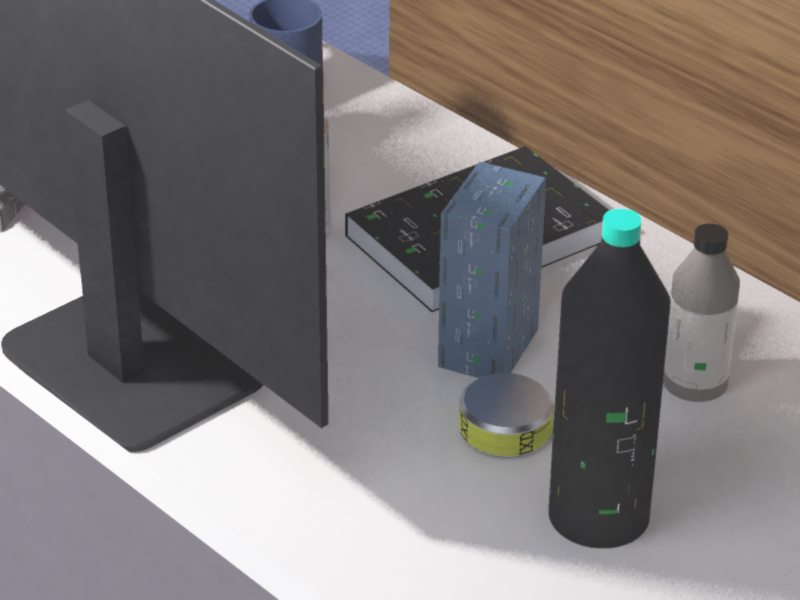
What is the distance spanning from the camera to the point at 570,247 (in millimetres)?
2277

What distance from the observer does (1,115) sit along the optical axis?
6.985 feet

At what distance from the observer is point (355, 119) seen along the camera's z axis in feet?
8.14

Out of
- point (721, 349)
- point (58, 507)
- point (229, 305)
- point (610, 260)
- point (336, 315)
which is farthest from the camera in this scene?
point (336, 315)

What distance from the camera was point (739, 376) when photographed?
212.9cm

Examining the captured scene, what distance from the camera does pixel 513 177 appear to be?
2.08 m

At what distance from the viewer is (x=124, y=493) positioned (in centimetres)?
153.5

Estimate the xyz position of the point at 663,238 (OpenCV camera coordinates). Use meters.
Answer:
(0.267, -0.062, 2.307)

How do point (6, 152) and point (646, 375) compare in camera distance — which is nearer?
point (646, 375)

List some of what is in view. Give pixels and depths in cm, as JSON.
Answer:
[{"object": "bottle", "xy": [702, 319], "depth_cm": 204.2}]

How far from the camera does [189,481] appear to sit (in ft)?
6.58

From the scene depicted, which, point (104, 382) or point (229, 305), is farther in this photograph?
point (104, 382)

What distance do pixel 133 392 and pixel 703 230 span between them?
538 millimetres

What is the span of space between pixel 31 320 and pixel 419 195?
0.42 metres

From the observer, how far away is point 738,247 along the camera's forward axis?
2534 millimetres

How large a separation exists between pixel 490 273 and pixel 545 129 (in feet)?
2.21

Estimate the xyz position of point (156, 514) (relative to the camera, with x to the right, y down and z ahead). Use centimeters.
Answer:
(-16.2, 14.2, 151.3)

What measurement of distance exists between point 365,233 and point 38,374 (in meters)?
0.37
